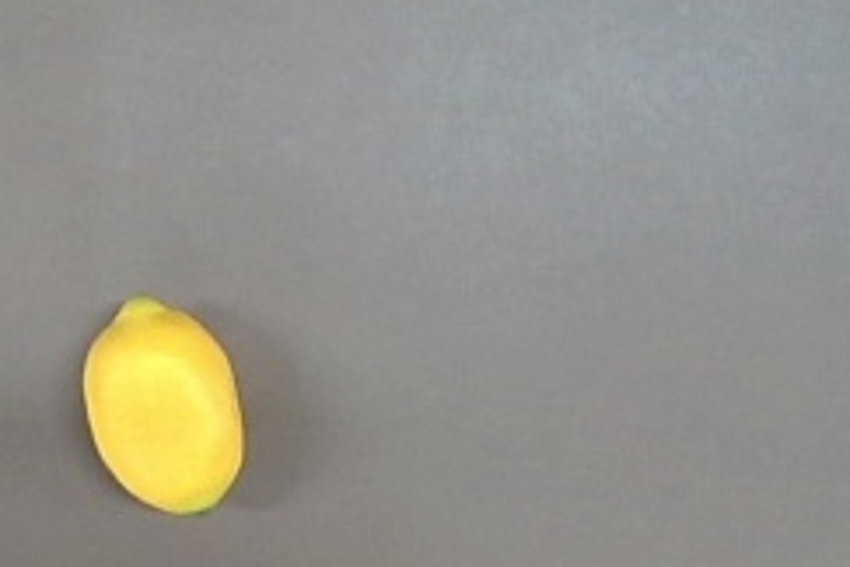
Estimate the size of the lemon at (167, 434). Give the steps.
True size ~ 9.0 cm
Opposite edges: (141, 300), (184, 516)
Size in pixels = sqrt((184 - 141)**2 + (516 - 300)**2) = 220 px
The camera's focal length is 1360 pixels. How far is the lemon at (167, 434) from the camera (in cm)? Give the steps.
Depth = focal length * true size / size in pixels = 1360 * 9.0 / 220 = 55.6 cm
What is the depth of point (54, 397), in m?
0.596
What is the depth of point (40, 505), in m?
0.605
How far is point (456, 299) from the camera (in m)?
0.585
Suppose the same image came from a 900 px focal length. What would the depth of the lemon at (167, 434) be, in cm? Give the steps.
Depth = focal length * true size / size in pixels = 900 * 9.0 / 220 = 36.8 cm
